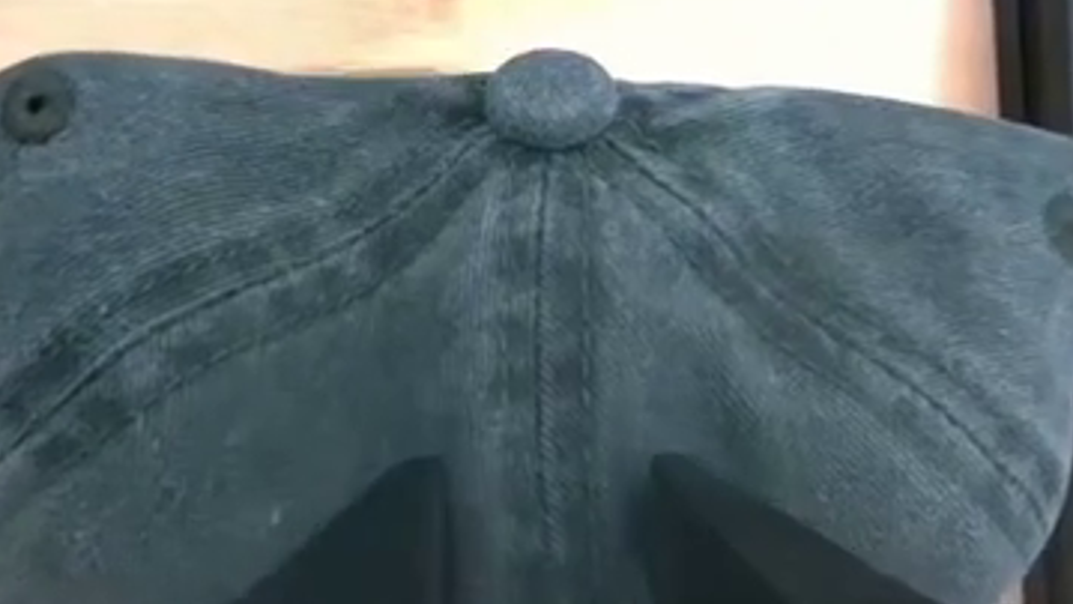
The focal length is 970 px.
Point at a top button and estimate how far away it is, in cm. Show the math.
Position in the image: (551, 100)
Opposite edges: (485, 100), (617, 100)
Apparent size = 617 - 485 = 132 px
Physical size ≈ 1.4 cm
Distance from the camera = focal length × physical size / apparent size = 970 × 1.4 / 132 = 10.3 cm
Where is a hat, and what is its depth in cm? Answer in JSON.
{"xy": [213, 282], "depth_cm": 9.7}
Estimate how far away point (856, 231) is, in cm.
10.6
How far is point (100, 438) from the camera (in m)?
0.10
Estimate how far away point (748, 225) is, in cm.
10.4
